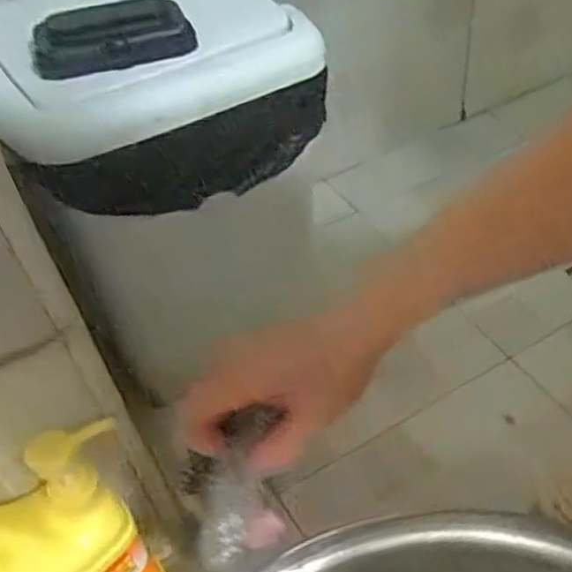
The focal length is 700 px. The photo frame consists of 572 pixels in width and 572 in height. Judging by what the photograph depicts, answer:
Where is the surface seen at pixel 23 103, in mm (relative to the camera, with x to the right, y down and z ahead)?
(-173, -120, 521)

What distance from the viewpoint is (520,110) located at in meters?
1.089

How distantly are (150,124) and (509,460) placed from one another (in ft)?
1.573

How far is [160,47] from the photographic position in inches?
21.12

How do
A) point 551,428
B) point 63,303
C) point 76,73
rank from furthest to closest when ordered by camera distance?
point 551,428 > point 76,73 > point 63,303

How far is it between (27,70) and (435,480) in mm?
516

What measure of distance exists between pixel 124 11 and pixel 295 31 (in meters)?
0.123

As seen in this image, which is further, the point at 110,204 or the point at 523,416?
the point at 523,416

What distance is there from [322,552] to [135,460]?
180mm

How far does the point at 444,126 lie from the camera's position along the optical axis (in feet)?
3.431

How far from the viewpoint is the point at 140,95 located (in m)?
0.535

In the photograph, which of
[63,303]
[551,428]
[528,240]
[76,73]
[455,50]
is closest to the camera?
[63,303]

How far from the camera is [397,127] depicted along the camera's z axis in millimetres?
1015

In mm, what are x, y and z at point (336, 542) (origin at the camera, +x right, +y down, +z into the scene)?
(35, 180, 479)

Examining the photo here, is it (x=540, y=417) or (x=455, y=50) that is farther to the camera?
(x=455, y=50)

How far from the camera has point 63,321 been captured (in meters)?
0.437

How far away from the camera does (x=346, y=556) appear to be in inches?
18.68

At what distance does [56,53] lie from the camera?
536mm

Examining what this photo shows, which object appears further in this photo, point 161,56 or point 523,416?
point 523,416

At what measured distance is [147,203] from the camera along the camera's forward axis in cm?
57.2

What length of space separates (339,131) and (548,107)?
40.2cm

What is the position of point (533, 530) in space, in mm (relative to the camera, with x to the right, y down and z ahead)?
(175, 172, 466)

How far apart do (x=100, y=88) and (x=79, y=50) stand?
0.105 feet
